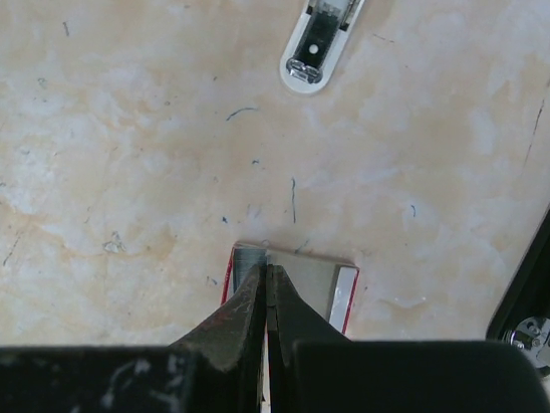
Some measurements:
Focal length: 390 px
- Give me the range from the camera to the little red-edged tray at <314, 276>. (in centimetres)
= 21.4
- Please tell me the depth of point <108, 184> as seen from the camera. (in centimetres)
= 21.4
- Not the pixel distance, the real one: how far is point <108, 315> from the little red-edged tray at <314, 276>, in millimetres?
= 115
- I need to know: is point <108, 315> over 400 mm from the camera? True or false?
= False
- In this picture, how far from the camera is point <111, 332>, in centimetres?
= 21.5
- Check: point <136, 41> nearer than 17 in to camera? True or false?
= True
